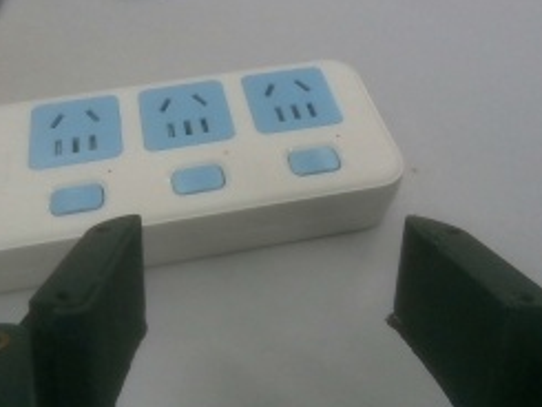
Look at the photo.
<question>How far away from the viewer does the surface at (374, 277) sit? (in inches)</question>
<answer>7.2 inches</answer>
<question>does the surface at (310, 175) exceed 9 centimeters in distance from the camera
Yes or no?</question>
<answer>Yes</answer>
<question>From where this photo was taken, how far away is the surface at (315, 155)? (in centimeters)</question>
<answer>17.6 centimeters</answer>
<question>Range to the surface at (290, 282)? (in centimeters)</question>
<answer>18.0 centimeters</answer>
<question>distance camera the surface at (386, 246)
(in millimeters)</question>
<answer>192 millimeters</answer>
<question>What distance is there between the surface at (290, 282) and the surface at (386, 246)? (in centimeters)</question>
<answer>4.1 centimeters</answer>
